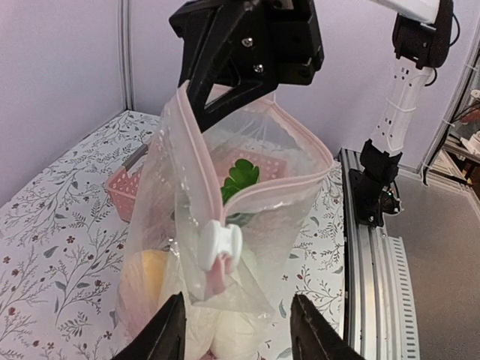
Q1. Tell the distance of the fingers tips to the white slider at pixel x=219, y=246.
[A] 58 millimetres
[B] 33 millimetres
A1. B

